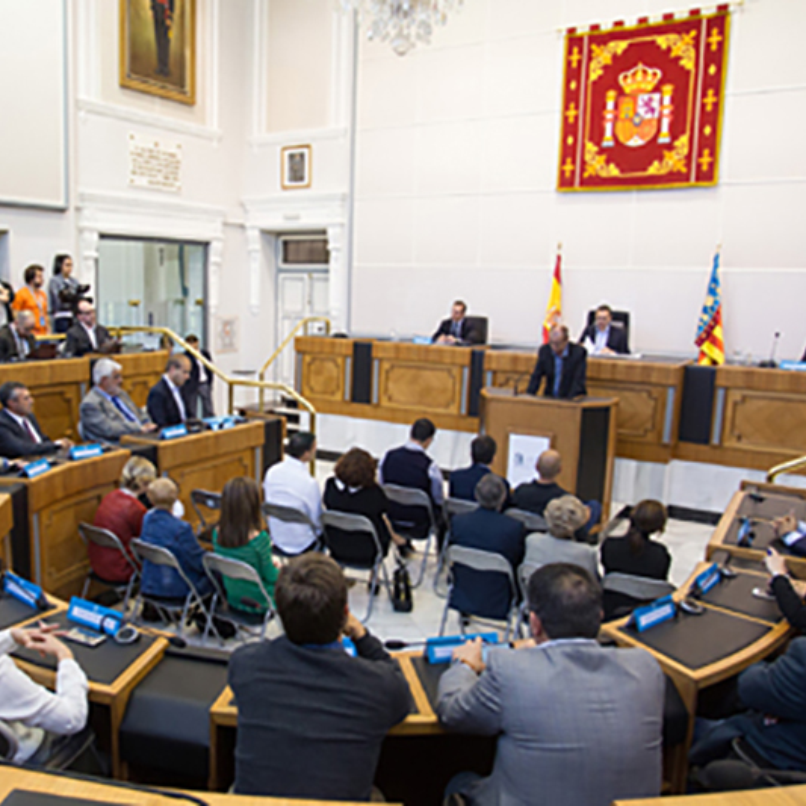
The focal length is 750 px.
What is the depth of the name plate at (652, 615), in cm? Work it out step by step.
Edge pixels: (629, 624), (675, 603)
Physical span ≈ 17.7 cm
Span in the image = sqrt((675 - 629)^2 + (624 - 603)^2) = 51 px
Depth = focal length * physical span / span in the image = 750 * 17.7 / 51 = 260.3 cm
